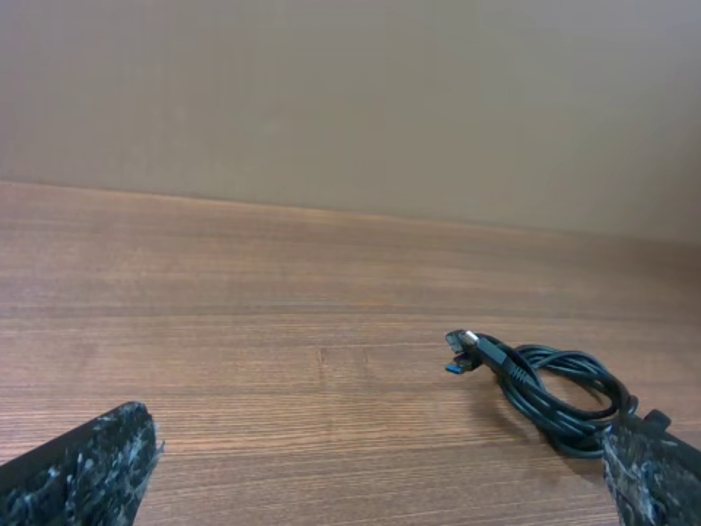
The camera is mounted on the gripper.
Query: Depth-wise, the spot at pixel <449, 488> or the spot at pixel <232, 157>: which comes first?
Result: The spot at pixel <449, 488> is nearer the lens.
Query: What is the direct line distance between the spot at pixel <291, 105> and the spot at pixel <66, 148>? Roughly is fine.
Result: approx 26 cm
Query: depth of the spot at pixel <291, 105>
Roughly is fine.
Result: 57 cm or so.
